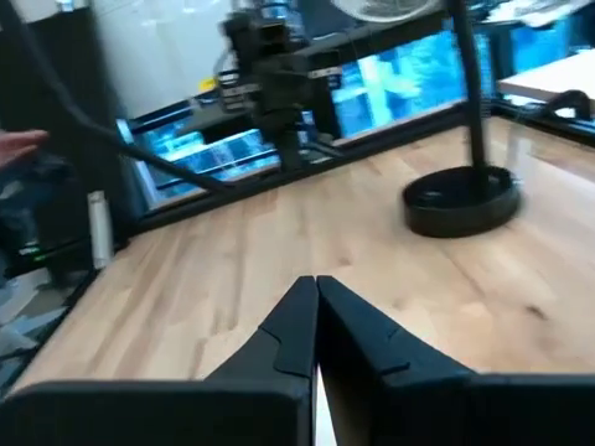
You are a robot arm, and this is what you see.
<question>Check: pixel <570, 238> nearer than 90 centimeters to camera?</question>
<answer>yep</answer>
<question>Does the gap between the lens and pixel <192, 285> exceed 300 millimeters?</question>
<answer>yep</answer>
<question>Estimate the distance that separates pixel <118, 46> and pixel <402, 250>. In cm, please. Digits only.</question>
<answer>287.8</answer>
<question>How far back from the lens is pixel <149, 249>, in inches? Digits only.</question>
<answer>26.8</answer>
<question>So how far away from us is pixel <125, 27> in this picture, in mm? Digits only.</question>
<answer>2621</answer>
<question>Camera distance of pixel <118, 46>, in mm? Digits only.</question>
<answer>2670</answer>
